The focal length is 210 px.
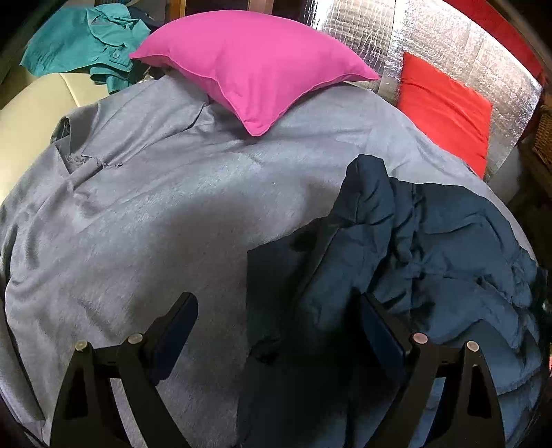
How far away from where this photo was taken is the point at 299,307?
0.349 ft

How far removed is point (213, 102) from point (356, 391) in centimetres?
41.9

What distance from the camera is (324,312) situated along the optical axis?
0.10 meters

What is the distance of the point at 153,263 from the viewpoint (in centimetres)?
15.5

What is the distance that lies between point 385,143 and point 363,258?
31.3 centimetres

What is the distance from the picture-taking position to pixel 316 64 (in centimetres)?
23.1

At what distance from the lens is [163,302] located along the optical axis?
0.454ft

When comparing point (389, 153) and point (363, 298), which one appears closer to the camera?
point (363, 298)

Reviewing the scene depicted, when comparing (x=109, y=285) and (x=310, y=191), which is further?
(x=310, y=191)

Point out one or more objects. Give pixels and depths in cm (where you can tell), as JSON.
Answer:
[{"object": "teal garment", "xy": [82, 41]}, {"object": "cream seat", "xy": [31, 114]}, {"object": "crumpled dark blue garment", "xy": [431, 241], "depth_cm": 12.4}, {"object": "red pillow", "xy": [445, 107]}, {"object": "large grey garment", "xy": [137, 224], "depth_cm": 17.2}, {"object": "pink pillow", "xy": [248, 65], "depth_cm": 19.8}]

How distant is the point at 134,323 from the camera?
12.4 centimetres

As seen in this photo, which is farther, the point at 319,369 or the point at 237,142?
the point at 237,142

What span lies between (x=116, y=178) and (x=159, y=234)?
0.464 ft

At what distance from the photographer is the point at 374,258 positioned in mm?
124

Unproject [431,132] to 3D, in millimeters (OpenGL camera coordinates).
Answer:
(463, 309, -444)

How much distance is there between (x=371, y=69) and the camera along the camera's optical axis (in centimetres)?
33.2

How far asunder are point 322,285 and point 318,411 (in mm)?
69

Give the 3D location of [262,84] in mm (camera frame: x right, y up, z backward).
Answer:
(-17, 184, -207)
